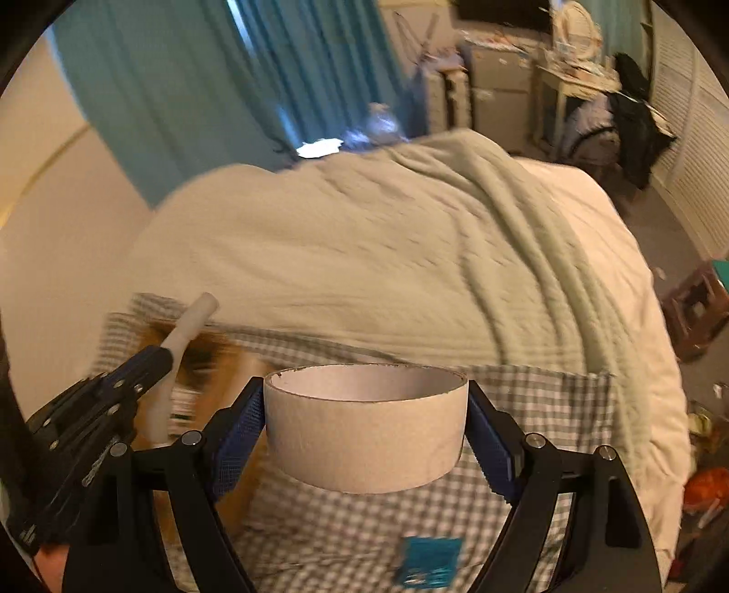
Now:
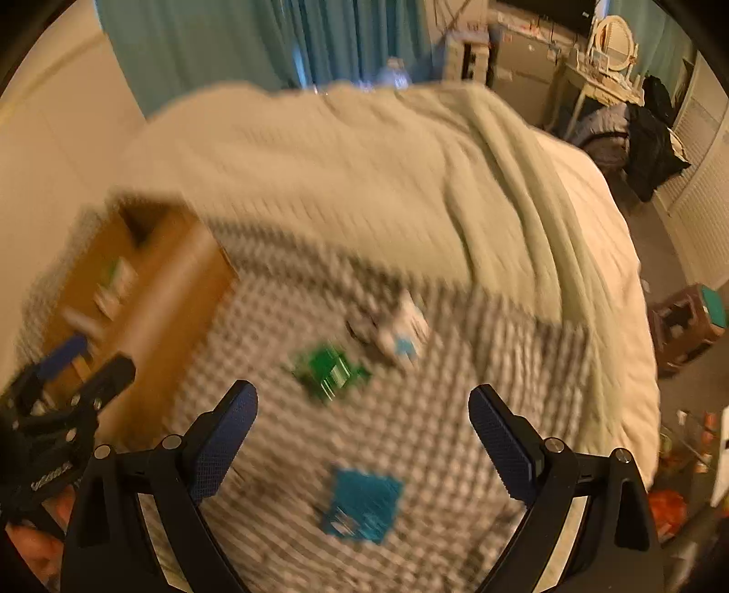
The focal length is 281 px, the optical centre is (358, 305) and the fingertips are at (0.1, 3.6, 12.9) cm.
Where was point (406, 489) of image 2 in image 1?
[465, 543]
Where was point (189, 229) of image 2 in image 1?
[239, 361]
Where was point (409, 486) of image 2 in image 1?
[468, 540]
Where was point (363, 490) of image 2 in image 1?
[429, 550]
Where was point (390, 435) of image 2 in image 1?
[446, 504]
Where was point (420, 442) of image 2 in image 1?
[472, 505]
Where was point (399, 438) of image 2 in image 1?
[454, 504]
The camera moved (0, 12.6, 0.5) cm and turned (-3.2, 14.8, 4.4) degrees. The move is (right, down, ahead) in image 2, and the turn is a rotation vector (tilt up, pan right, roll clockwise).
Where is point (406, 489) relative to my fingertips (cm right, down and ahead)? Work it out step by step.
Match in image 1: (465, 543)
Lens distortion: too large to triangulate
Depth ≈ 22.4 cm
Right of the camera ≈ 4.6 cm
Down from the camera ≈ 17.7 cm
From the fingertips = (right, down, depth) - fingertips = (4.6, 17.7, 22.4) - (0.1, 3.6, 12.9) = (4.5, 14.1, 9.5) cm
Between the fingers? no
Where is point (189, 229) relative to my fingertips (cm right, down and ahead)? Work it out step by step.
Match in image 1: (239, 361)
Lens distortion: too large to triangulate
Depth ≈ 25.3 cm
Right of the camera ≈ -18.2 cm
Down from the camera ≈ -8.2 cm
From the fingertips = (right, down, depth) - fingertips = (-18.2, -8.2, 25.3) - (0.1, 3.6, 12.9) = (-18.3, -11.8, 12.4) cm
Between the fingers? no
